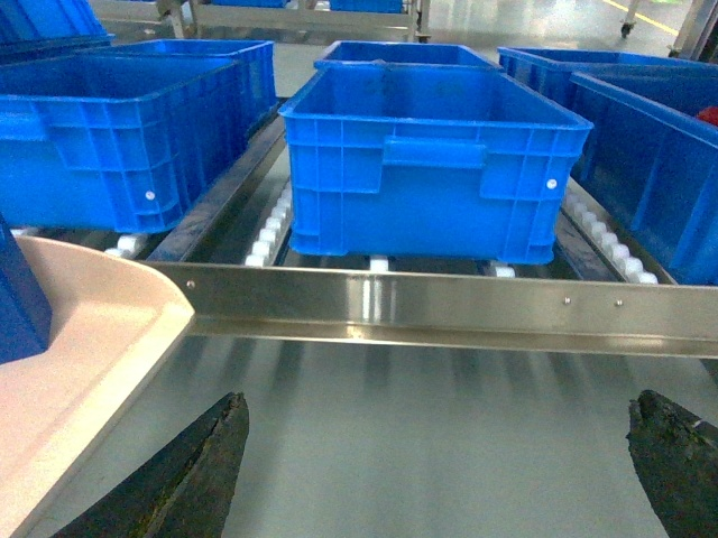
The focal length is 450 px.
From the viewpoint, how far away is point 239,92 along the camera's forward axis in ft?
2.90

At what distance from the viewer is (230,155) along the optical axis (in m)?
0.81

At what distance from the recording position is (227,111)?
2.574 ft

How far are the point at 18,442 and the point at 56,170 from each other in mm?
427

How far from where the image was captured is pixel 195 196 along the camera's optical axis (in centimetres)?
66.3

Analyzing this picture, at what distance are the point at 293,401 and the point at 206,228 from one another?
13.96 inches

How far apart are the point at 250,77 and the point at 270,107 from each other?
0.12m

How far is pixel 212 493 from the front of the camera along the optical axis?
0.267 ft

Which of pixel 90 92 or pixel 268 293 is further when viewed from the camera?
pixel 90 92

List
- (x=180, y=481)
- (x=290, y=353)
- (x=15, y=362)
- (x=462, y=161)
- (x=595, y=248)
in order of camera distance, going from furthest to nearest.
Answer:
(x=290, y=353) → (x=595, y=248) → (x=462, y=161) → (x=15, y=362) → (x=180, y=481)

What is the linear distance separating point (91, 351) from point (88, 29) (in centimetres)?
121.7

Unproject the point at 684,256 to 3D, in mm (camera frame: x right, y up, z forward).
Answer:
(371, 28, 522)

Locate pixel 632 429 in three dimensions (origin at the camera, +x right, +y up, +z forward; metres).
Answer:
(0.060, -0.034, 0.101)

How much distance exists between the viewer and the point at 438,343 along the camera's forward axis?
528 millimetres

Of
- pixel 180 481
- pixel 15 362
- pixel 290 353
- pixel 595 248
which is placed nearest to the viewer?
pixel 180 481

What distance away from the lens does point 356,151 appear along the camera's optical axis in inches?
19.00

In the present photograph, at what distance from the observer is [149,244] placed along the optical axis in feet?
2.01

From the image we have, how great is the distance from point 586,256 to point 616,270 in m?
0.04

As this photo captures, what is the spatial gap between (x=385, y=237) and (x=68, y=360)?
361 mm

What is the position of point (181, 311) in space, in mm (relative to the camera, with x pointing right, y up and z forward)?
(-117, -20, 279)

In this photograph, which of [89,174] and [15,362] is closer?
[15,362]

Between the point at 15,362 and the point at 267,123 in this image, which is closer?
the point at 15,362

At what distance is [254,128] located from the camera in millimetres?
962
